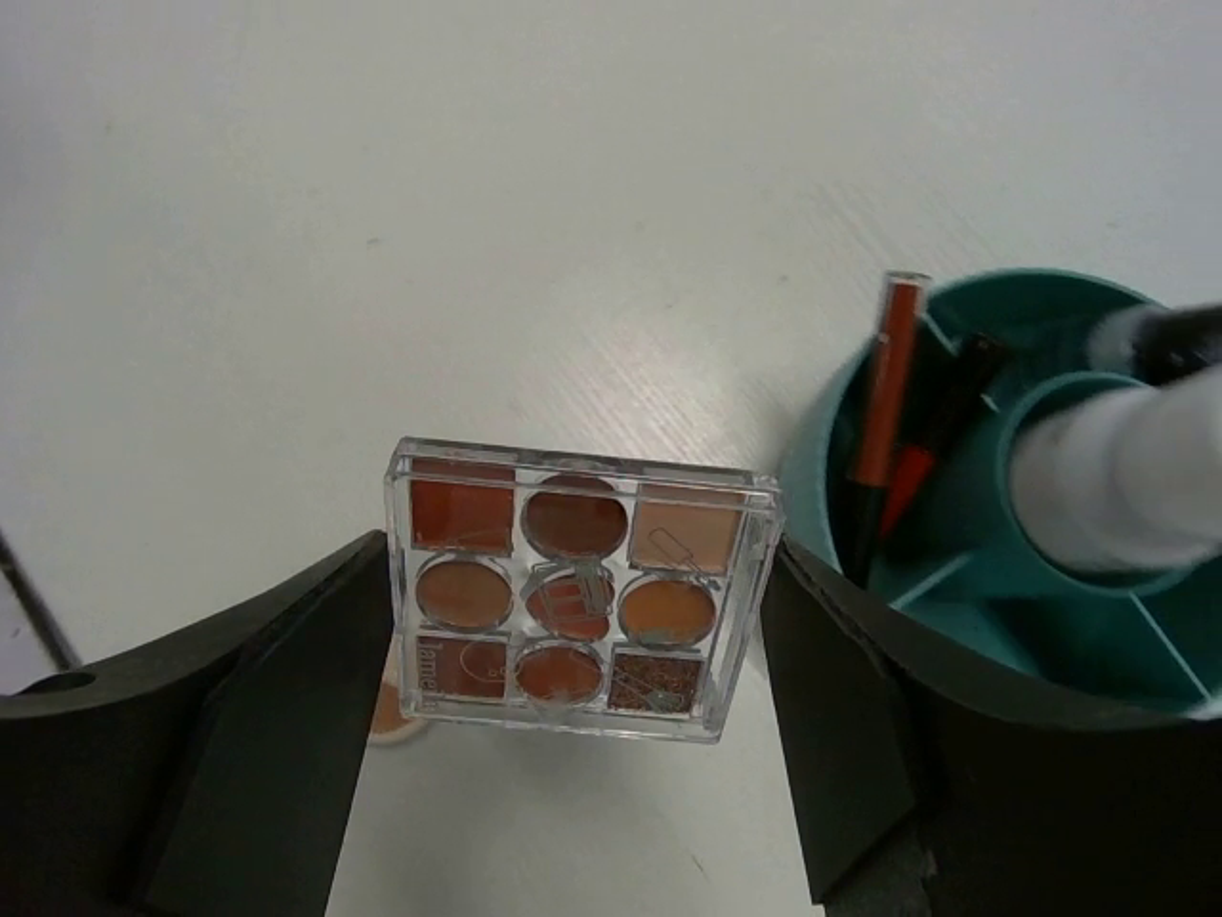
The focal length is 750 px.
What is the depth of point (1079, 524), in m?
0.182
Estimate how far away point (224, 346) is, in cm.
33.3
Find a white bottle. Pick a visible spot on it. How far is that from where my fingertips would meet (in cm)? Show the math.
Where the fingertips would meet: pixel (579, 553), depth ~ 14.9 cm
White bottle: pixel (1117, 476), depth ~ 16.7 cm
Forward = object depth - fingertip depth = 16.7 - 14.9 = 1.8 cm
Right of the fingertips ~ 12.1 cm
Down from the fingertips ~ -1.5 cm
Total distance = sqrt(forward**2 + right**2 + down**2) = sqrt(1.8**2 + 12.1**2 + (-1.5)**2) = 12.3 cm
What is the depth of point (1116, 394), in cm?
17.9
